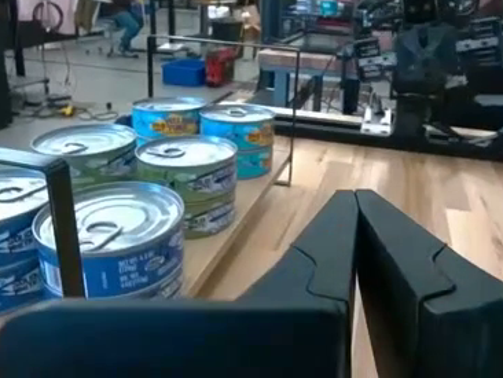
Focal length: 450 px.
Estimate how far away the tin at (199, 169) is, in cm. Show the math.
Physical size ≈ 7.7 cm
Edge pixels: (139, 169), (235, 169)
Apparent size = 235 − 139 = 96 px
Depth = focal length × physical size ÷ apparent size = 450 × 7.7 ÷ 96 = 36.1 cm
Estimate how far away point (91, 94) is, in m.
3.90
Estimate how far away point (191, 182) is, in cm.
35.7
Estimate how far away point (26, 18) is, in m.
3.81
